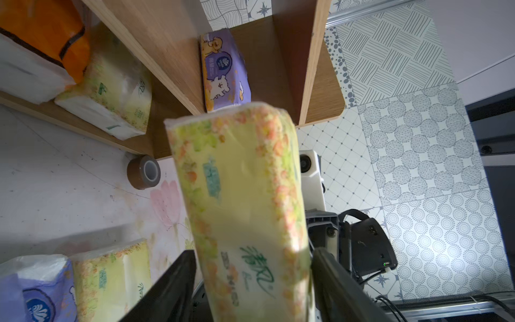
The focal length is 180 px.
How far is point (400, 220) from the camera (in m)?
0.636
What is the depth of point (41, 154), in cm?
20.7
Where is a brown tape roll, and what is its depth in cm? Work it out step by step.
Pixel: (143, 170)
Endpoints: (139, 157), (147, 187)
Size in the image = √((147 - 139)² + (187 - 157)²) = 31 px
Real size ≈ 5.3 cm
Distance from the camera = focal length · real size / size in the image = 180 · 5.3 / 31 = 30.8 cm
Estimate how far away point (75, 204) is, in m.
0.231
